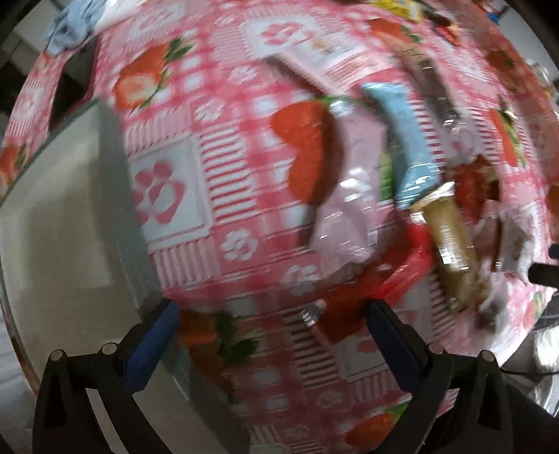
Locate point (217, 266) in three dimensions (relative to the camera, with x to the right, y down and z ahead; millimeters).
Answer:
(-34, 22, 117)

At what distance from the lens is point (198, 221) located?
118mm

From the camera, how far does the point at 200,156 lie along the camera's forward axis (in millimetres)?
119

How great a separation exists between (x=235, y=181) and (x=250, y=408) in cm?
15.0

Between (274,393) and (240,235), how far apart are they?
0.106 metres

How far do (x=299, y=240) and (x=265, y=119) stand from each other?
0.241 ft

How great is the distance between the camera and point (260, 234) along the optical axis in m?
0.119

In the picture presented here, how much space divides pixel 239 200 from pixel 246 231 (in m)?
0.017

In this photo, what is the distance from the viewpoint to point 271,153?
0.120 meters

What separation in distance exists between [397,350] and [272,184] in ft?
0.331

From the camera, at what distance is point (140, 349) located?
59mm

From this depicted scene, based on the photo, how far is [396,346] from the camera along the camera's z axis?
0.230ft

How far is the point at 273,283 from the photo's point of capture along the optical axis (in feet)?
0.388

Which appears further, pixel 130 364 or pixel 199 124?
pixel 199 124

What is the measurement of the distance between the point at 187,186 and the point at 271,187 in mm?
48

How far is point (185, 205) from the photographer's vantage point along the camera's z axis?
0.387 ft

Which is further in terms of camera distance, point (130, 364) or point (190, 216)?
point (190, 216)

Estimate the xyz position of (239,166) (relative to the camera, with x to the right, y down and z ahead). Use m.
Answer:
(-0.022, -0.034, 0.120)

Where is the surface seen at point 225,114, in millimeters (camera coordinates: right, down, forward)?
(-32, -69, 121)

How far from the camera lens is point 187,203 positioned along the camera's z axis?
11.8 centimetres
